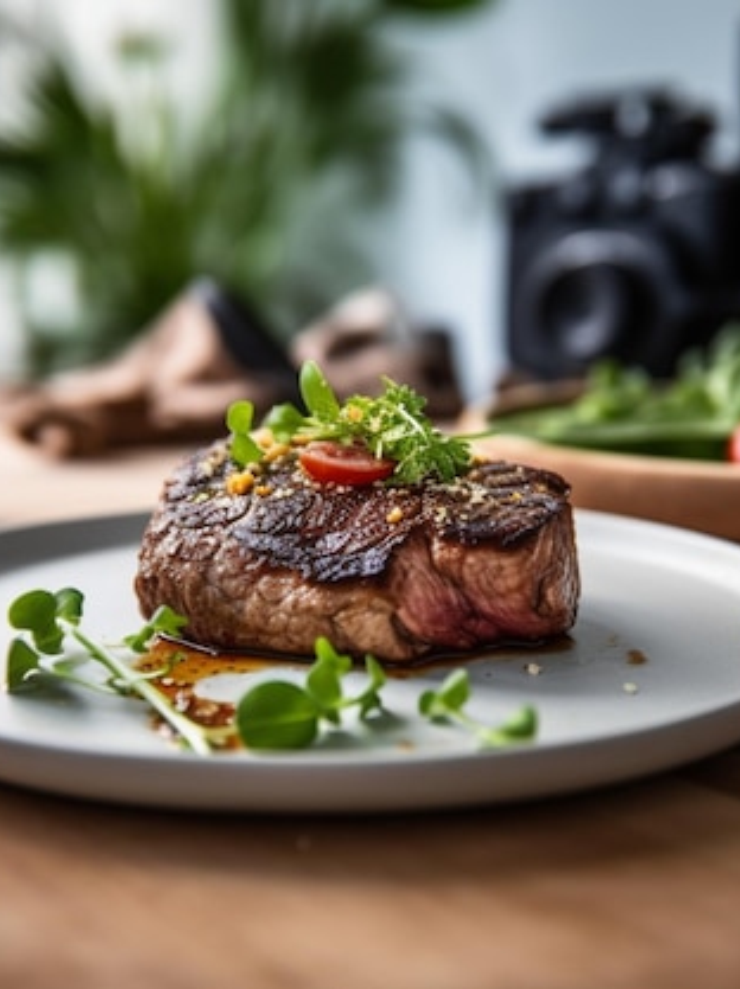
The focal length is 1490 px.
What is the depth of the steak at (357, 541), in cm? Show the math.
Edge pixels: (140, 544), (580, 571)
True size: about 10.3 cm
Size in pixels = sqrt((580 - 140)^2 + (571 - 544)^2) = 441 px
Distance = focal length * true size / size in pixels = 1490 * 10.3 / 441 = 34.8 cm
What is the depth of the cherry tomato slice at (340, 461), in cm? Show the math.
Edge pixels: (298, 461), (394, 467)
True size: about 2.4 cm
Size in pixels = sqrt((394 - 298)^2 + (467 - 461)^2) = 96 px
Distance = focal length * true size / size in pixels = 1490 * 2.4 / 96 = 37.2 cm
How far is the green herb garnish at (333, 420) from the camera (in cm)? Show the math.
Edge pixels: (226, 420), (470, 442)
True size: about 6.2 cm
Size in pixels = sqrt((470 - 226)^2 + (442 - 420)^2) = 245 px
Distance = focal length * true size / size in pixels = 1490 * 6.2 / 245 = 37.7 cm
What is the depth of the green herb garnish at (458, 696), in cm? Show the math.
Edge pixels: (428, 689), (531, 741)
True size: about 2.2 cm
Size in pixels = sqrt((531 - 428)^2 + (741 - 689)^2) = 115 px
Distance = focal length * true size / size in pixels = 1490 * 2.2 / 115 = 28.5 cm
